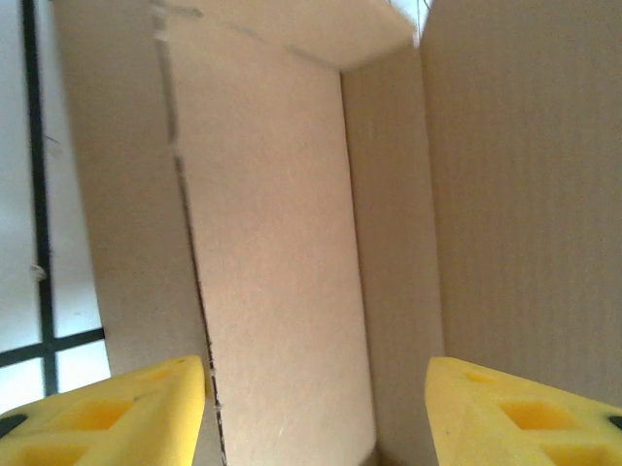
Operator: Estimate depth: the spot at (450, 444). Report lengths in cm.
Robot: 7.9 centimetres
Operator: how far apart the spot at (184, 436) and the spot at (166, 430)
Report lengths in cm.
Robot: 1.1 centimetres
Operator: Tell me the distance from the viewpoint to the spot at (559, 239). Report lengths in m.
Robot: 0.175 metres
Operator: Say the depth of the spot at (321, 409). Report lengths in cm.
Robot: 22.2 centimetres
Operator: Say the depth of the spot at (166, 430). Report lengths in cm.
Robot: 7.2 centimetres
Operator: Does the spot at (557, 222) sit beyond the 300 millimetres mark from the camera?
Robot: nope
